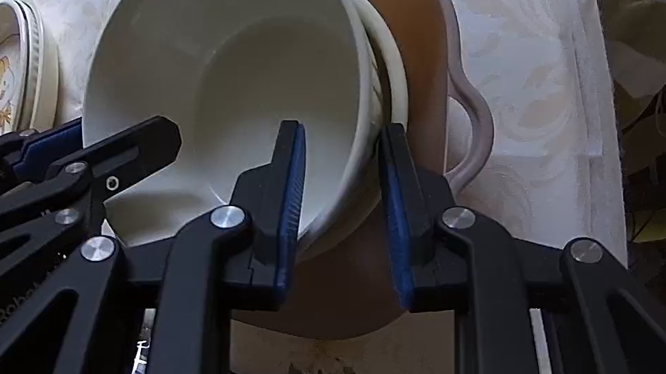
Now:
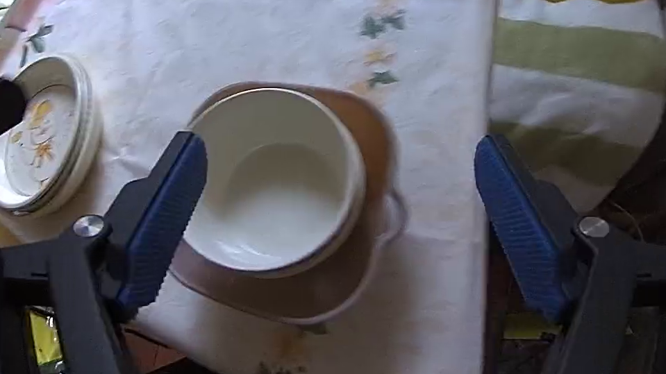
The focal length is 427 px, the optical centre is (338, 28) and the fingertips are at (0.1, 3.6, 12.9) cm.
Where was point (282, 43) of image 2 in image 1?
out of view
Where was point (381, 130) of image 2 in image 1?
out of view
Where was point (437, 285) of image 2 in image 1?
[535, 224]
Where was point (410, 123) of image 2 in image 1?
out of view
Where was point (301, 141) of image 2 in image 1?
[289, 12]
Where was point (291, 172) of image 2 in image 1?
[284, 67]
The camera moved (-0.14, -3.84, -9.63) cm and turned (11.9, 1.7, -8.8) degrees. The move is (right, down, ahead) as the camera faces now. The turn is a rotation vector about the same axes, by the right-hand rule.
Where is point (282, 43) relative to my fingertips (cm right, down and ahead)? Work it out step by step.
In image 1: out of view, so can't triangulate
Estimated depth ≈ 36.5 cm
Right of the camera = (x - centre x) * depth / focal length = (282 - 338) * 36.5 / 427 = -4.8 cm
Down from the camera = (y - centre y) * depth / focal length = (43 - 28) * 36.5 / 427 = 1.3 cm
From the fingertips = (right, down, depth) - fingertips = (-4.8, 1.3, 36.5) - (0.1, 3.6, 12.9) = (-4.9, -2.3, 23.6) cm
Between the fingers? no
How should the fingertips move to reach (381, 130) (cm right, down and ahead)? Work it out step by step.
In image 1: out of view, so can't triangulate
Estimated depth ≈ 23.5 cm
Right of the camera ≈ 2.4 cm
Down from the camera ≈ 5.8 cm
From the fingertips = (right, down, depth) - fingertips = (2.4, 5.8, 23.5) - (0.1, 3.6, 12.9) = (2.3, 2.2, 10.6) cm
Between the fingers? no
